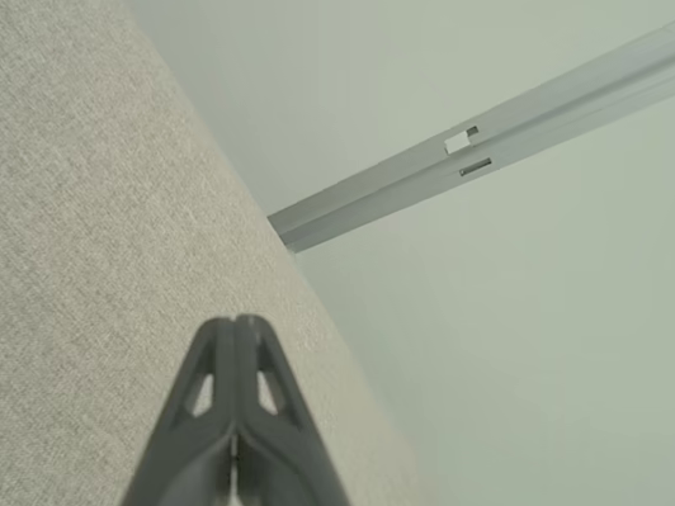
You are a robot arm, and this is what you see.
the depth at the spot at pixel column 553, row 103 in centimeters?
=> 66cm.
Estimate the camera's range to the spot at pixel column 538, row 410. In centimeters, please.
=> About 87cm.
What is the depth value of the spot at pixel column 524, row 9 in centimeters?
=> Roughly 61cm from the viewpoint.
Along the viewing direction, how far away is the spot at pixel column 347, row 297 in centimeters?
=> 79cm.
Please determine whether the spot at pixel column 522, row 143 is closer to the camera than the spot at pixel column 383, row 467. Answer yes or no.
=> no
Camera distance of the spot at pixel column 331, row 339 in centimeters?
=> 44cm, roughly.
